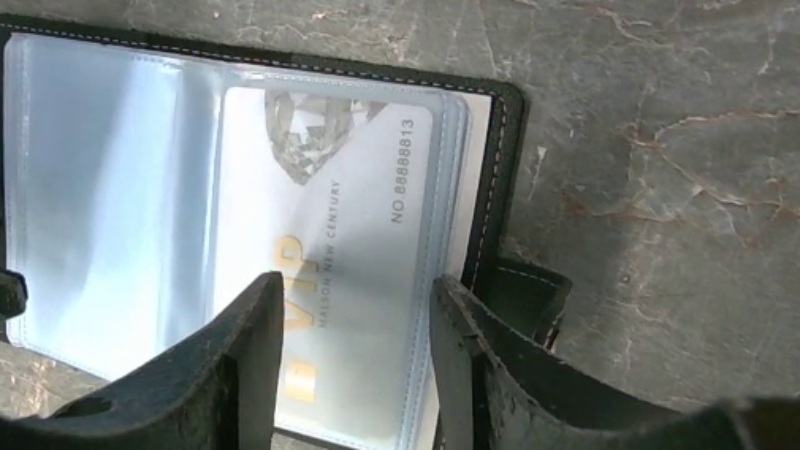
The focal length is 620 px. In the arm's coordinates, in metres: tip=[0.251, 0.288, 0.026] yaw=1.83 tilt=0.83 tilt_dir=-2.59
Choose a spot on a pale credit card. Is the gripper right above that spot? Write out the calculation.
Pale credit card: pixel (336, 197)
Going straight down, the gripper lands at: (362, 283)
Offset right in the picture ~ -0.007 m
Offset up in the picture ~ 0.021 m
Picture right, in the arm's axes = (cos(yaw), sin(yaw)) = (cos(1.83), sin(1.83)) = (-0.256, 0.967)
Picture up, in the arm's axes = (-sin(yaw), cos(yaw)) = (-0.967, -0.256)
Move = offset right * picture right + offset up * picture up = -0.007 * (-0.256, 0.967) + 0.021 * (-0.967, -0.256) = (-0.019, -0.012) m
New position = tip + move = (0.251, 0.288) + (-0.019, -0.012) = (0.232, 0.276) m
Length of the move = sqrt((-0.019)**2 + (-0.012)**2) = 0.022 m
Lined up (within 0.02 m)? 0.022 >= 0.02, so no
